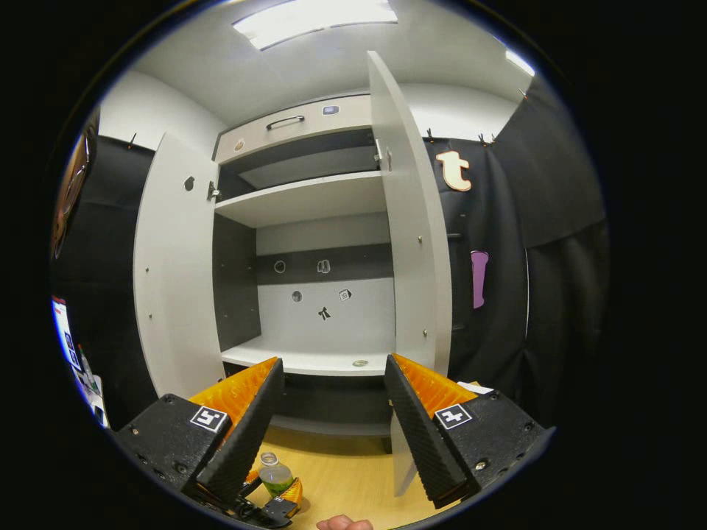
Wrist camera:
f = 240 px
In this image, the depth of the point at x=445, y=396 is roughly 90 mm.
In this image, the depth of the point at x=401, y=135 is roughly 216 mm.
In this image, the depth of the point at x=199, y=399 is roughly 74 mm.
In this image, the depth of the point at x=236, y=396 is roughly 86 mm.
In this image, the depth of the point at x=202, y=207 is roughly 531 mm.
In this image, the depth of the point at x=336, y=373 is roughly 458 mm.
